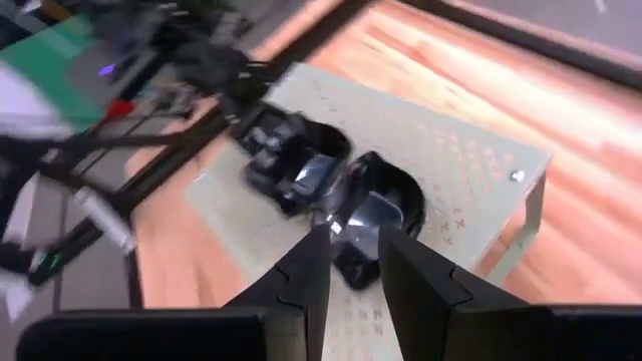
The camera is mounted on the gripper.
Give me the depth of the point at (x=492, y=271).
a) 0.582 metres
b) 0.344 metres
b

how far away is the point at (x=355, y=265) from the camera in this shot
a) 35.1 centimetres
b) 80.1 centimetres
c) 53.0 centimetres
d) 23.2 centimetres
d

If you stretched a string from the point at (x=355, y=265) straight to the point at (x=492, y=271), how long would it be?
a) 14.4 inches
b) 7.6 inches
b

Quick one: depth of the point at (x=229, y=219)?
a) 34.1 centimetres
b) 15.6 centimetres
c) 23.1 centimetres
a

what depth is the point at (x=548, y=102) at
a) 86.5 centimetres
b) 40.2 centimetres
b

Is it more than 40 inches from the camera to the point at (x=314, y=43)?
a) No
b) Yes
a

